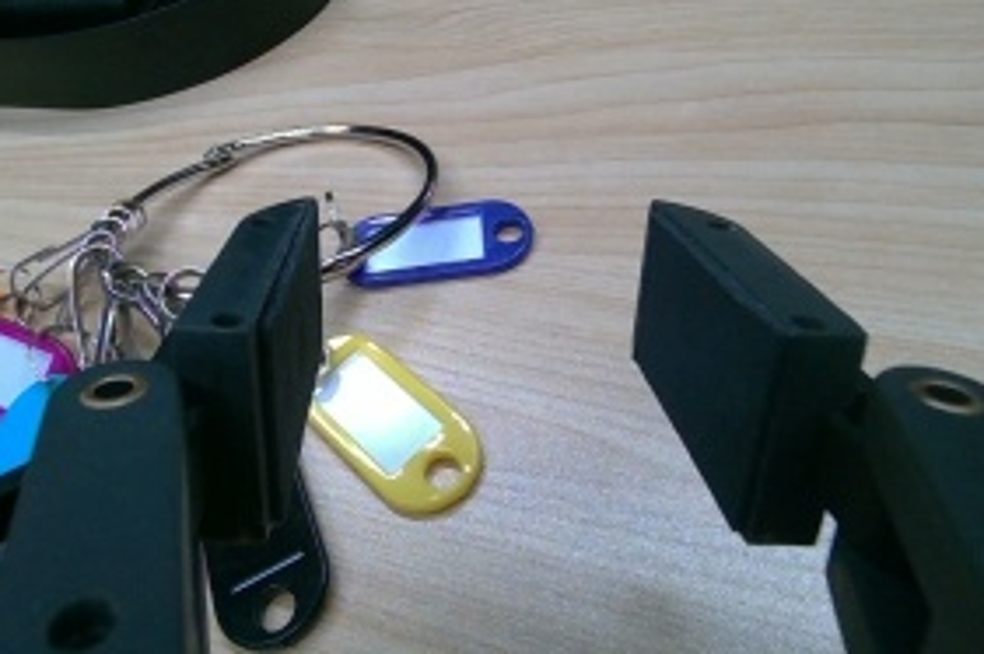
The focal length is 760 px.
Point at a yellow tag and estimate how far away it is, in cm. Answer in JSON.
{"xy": [386, 421], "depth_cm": 15.0}
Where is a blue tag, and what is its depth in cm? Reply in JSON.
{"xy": [467, 239], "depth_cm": 18.0}
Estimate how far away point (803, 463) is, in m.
0.077
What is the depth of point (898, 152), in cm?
17.9
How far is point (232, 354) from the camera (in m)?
0.073
